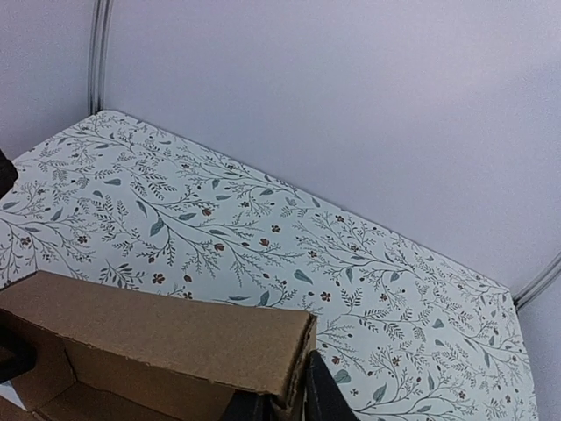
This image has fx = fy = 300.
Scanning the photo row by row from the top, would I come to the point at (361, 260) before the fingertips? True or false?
true
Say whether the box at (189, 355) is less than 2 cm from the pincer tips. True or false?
false
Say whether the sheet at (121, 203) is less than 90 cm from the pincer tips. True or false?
true
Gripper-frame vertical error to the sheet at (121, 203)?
8.5 cm down
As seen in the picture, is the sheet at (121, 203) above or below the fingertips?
above
